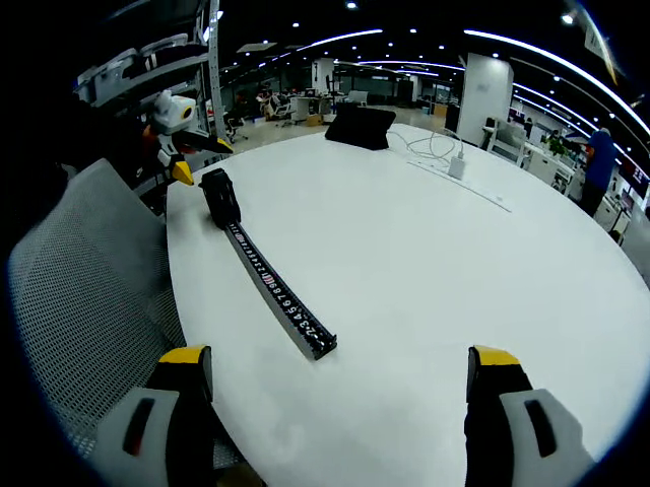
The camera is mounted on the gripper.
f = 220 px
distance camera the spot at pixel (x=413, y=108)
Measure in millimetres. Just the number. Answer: 5116
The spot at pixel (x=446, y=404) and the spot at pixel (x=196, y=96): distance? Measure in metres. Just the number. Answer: 1.621
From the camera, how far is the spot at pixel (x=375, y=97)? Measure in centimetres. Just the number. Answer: 508.2
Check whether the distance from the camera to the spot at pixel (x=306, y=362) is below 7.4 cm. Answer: No.
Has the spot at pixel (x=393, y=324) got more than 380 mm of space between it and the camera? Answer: No.
